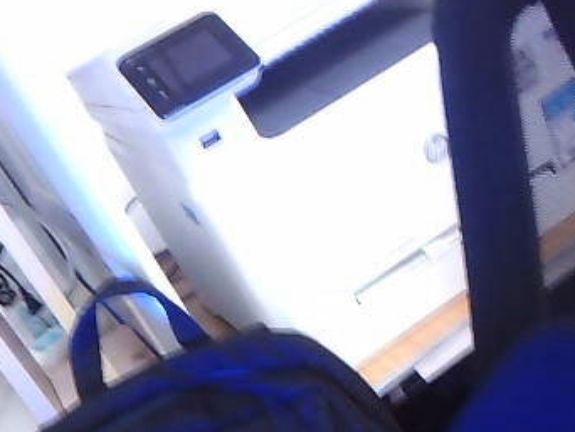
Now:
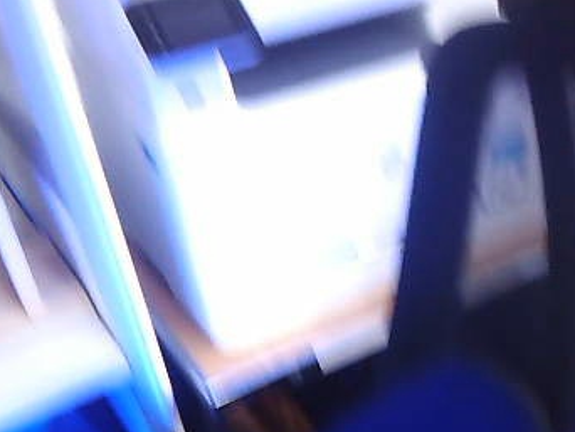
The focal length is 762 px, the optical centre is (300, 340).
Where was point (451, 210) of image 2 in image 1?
[503, 170]
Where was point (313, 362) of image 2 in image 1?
[412, 373]
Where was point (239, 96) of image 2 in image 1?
[260, 128]
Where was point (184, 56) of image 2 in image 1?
[196, 105]
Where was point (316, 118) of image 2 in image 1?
[344, 126]
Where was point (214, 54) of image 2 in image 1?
[222, 93]
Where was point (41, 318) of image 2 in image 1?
hidden
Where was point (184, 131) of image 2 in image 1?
[212, 177]
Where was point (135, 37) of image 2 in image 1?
[142, 100]
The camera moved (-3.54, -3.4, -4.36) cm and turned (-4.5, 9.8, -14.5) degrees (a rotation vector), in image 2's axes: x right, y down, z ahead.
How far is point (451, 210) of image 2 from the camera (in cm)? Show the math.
Same point in image 1: (503, 170)
Lens distortion: small
Corrected for the turn = (503, 170) rotated by (4.5, -9.8, 14.5) degrees = (414, 153)
Parallax in y = 153 - 210 = -57 px
Pixels from centre = 153 - 340 = -187 px
Depth = (focal length * move down - pixels from centre * move ahead) / parallax = (762 * (-3.4) - (-187) * (-4.36)) / (-57) = (-2590.8 - 815.32) / (-57) = -3406.12 / (-57) = 59.8 cm
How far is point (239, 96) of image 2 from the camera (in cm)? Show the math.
Same point in image 1: (260, 128)
Lens distortion: small
Corrected for the turn = (260, 128) rotated by (4.5, -9.8, 14.5) degrees = (191, 38)
Parallax in y = 38 - 96 = -58 px
Pixels from centre = 38 - 340 = -302 px
Depth = (focal length * move down - pixels from centre * move ahead) / parallax = (762 * (-3.4) - (-302) * (-4.36)) / (-58) = (-2590.8 - 1316.72) / (-58) = -3907.52 / (-58) = 67.4 cm
